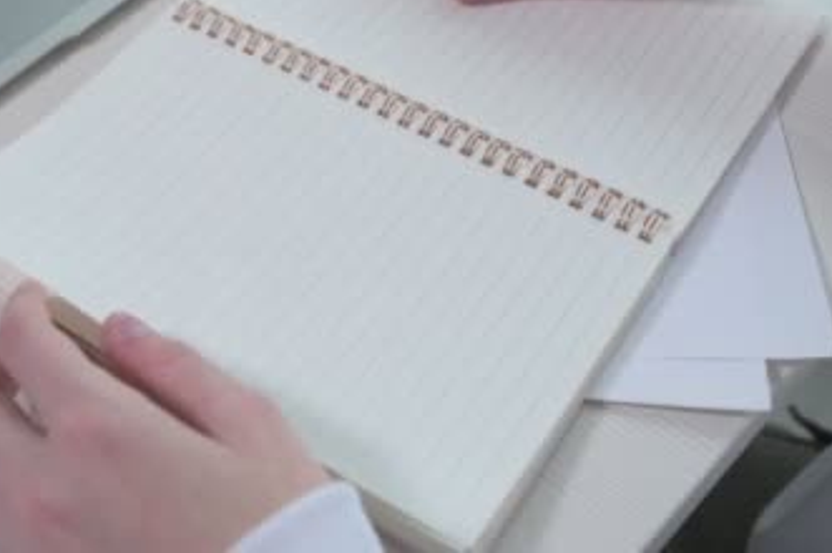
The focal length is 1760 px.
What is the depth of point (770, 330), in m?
0.63
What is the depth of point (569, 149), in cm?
67.5
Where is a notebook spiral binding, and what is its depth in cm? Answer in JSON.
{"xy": [431, 124], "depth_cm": 68.0}
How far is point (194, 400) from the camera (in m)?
0.59
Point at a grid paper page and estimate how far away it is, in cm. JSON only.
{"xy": [526, 51], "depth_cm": 71.2}
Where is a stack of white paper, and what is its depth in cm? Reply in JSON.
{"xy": [710, 272], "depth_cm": 64.7}
